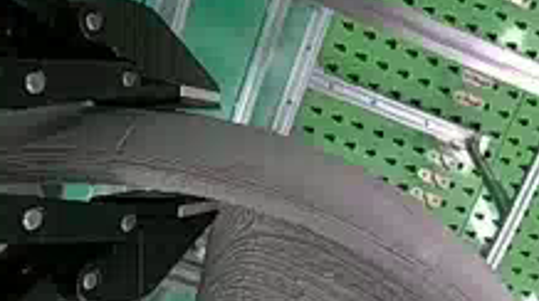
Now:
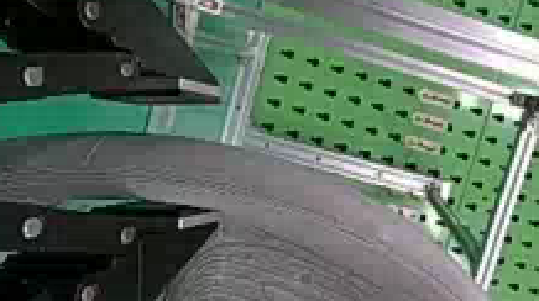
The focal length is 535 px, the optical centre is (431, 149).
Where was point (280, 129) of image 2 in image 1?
[343, 72]
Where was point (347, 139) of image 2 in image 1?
[401, 87]
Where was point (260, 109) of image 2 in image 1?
[328, 52]
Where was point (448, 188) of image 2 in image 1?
[487, 142]
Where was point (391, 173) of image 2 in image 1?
[437, 123]
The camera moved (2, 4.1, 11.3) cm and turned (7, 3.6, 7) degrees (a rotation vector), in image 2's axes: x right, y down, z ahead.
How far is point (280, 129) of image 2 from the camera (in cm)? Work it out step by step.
Match in image 1: (343, 72)
Lens distortion: small
Without the rotation = (343, 72) rotated by (-7, -3.6, -7) degrees = (304, 151)
Shift in x = 304 - 280 = 24 px
Pixels from centre = 304 - 431 = -127 px
Depth = (focal length × move right - pixels from centre × move ahead) / shift = (535 × 2 - (-127) × 11.3) / 24 = (1070 - (-1435.1)) / 24 = 2505.1 / 24 = 104.4 cm
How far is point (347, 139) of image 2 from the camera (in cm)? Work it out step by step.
Match in image 1: (401, 87)
Lens distortion: small
Without the rotation = (401, 87) rotated by (-7, -3.6, -7) degrees = (364, 158)
Shift in y = 158 - 139 = 19 px
Pixels from centre = 158 - 149 = 9 px
Depth = (focal length × move down - pixels from centre × move ahead) / shift = (535 × 4.1 - 9 × 11.3) / 19 = (2193.5 - 101.7) / 19 = 2091.8 / 19 = 110.1 cm
